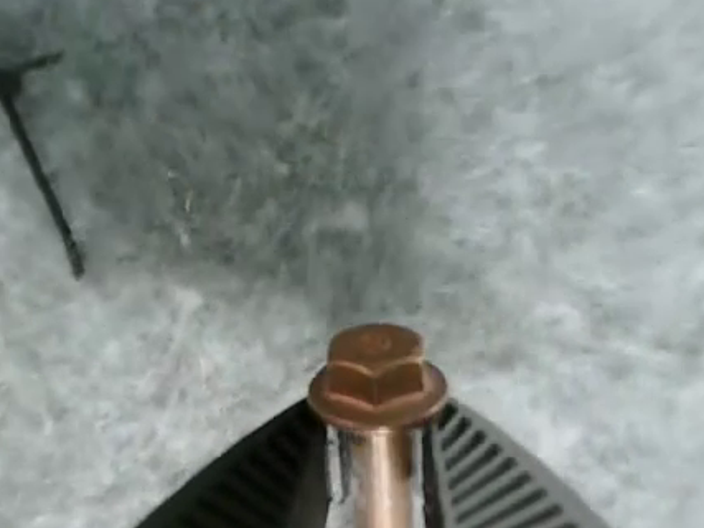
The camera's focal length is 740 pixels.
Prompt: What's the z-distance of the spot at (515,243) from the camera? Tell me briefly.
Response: From the viewpoint of this photo, the spot at (515,243) is 6.1 in away.

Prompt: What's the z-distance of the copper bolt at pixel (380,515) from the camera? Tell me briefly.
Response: From the viewpoint of this photo, the copper bolt at pixel (380,515) is 4.5 in away.

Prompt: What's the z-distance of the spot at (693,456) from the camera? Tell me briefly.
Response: From the viewpoint of this photo, the spot at (693,456) is 6.8 in away.

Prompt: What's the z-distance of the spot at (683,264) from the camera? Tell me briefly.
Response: From the viewpoint of this photo, the spot at (683,264) is 6.5 in away.

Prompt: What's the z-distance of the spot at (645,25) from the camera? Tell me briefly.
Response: From the viewpoint of this photo, the spot at (645,25) is 6.2 in away.

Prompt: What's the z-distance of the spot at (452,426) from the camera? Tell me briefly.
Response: From the viewpoint of this photo, the spot at (452,426) is 4.4 in away.

